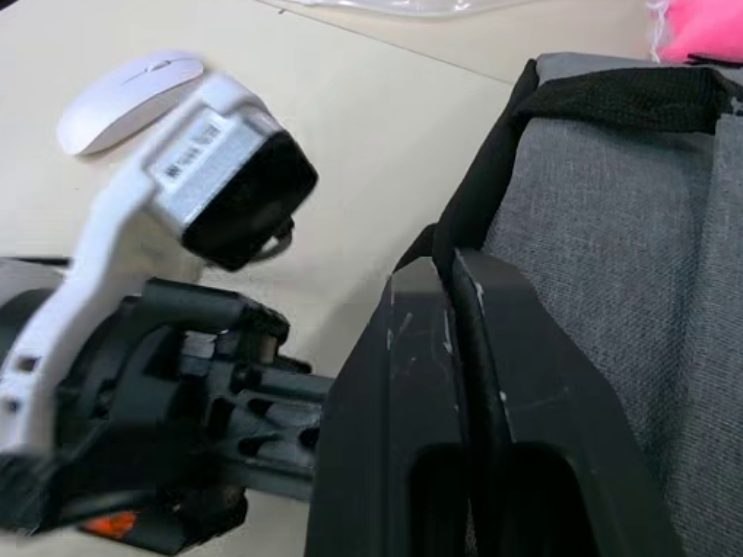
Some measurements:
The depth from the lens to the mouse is 0.370 metres.
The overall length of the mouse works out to 0.105 metres.
